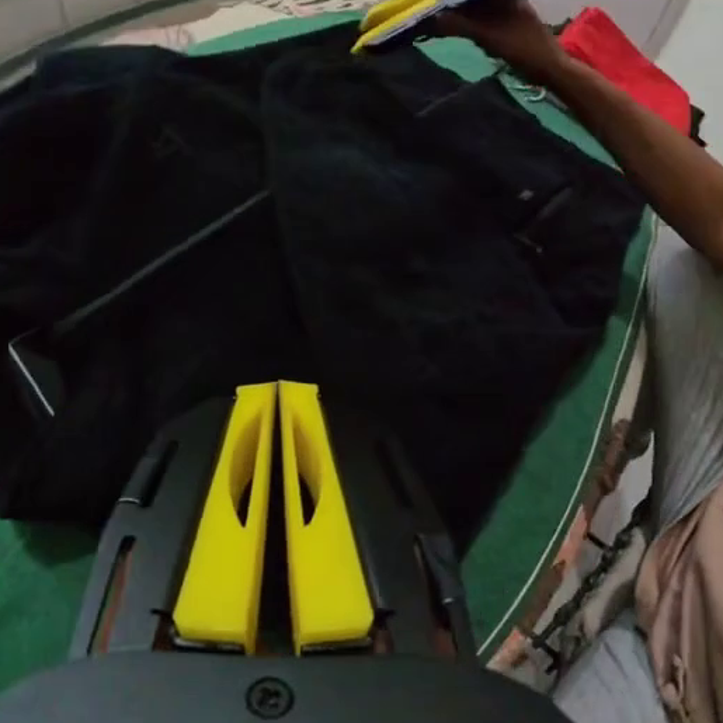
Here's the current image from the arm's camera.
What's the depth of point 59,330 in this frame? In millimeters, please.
257 mm
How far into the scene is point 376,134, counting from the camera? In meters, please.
0.459 m
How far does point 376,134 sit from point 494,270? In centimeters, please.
22.7 cm
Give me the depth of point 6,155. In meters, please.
0.265 m
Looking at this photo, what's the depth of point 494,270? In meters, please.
0.404 m
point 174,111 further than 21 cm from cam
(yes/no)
yes
